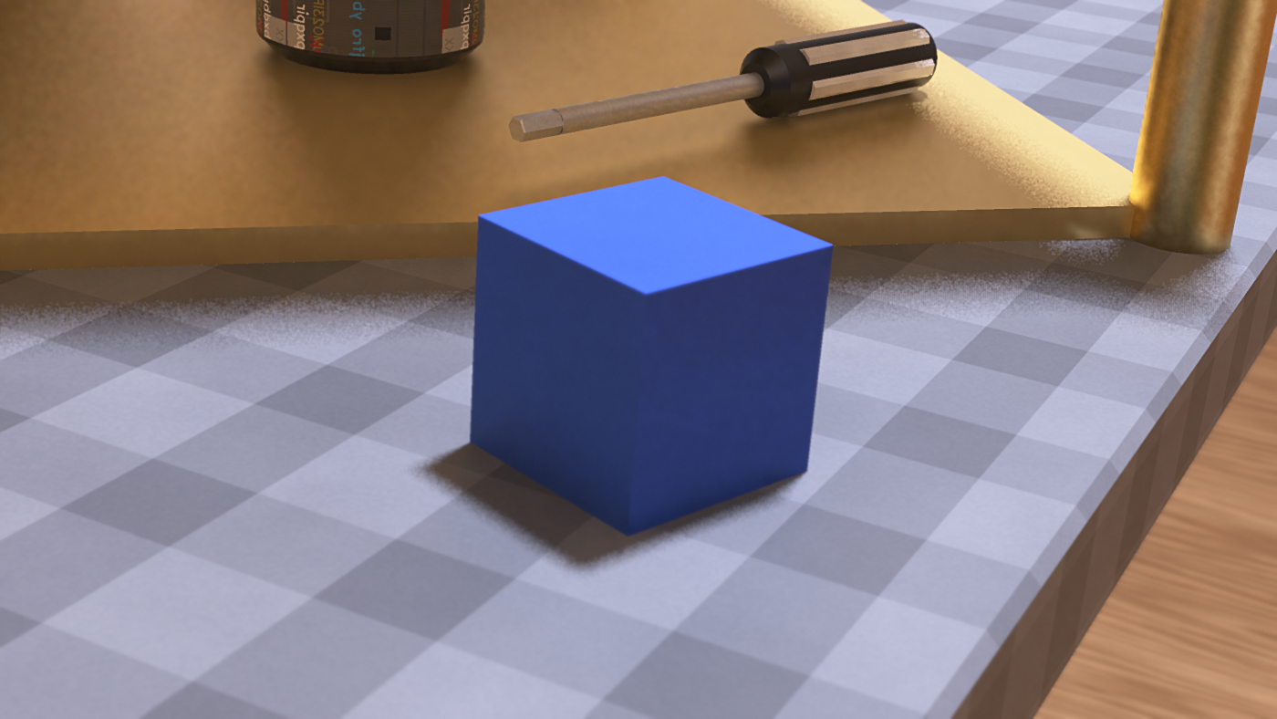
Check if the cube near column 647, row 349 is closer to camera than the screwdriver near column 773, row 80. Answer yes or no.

yes

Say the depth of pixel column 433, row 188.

around 36.3 centimeters

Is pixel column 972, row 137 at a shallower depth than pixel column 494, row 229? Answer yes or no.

no

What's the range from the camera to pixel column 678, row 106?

around 39.9 centimeters

